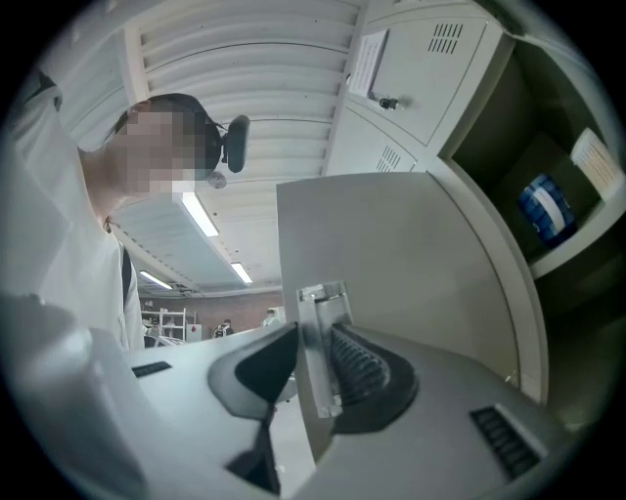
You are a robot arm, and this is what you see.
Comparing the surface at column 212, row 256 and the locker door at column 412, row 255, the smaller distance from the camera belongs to the locker door at column 412, row 255.
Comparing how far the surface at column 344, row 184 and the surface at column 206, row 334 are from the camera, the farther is the surface at column 206, row 334.
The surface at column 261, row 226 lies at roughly 8.1 ft from the camera.
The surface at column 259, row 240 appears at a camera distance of 9.2 ft.
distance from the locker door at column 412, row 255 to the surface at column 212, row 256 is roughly 12.0 ft
